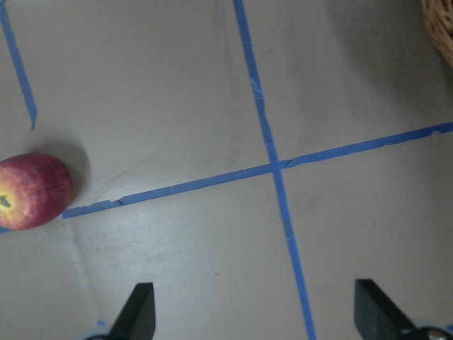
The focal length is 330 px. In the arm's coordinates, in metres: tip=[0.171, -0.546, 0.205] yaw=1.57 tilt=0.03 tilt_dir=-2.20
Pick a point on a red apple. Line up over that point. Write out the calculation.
Red apple: at (37, 188)
Spot straight below the gripper: (243, 203)
Gap right in the picture ≈ -0.197 m
Gap up in the picture ≈ 0.030 m
Picture right, in the arm's axes = (cos(yaw), sin(yaw)) = (cos(1.57), sin(1.57)) = (0.001, 1.000)
Picture up, in the arm's axes = (-sin(yaw), cos(yaw)) = (-1.000, 0.001)
Move = gap right · picture right + gap up · picture up = -0.197 · (0.001, 1.000) + 0.030 · (-1.000, 0.001) = (-0.030, -0.197) m
Target = tip + move = (0.171, -0.546) + (-0.030, -0.197) = (0.141, -0.743) m
Distance to move = √((-0.030)² + (-0.197)²) = 0.199 m
Lined up before moving (within 0.02 m)? 0.199 ≥ 0.02, so no
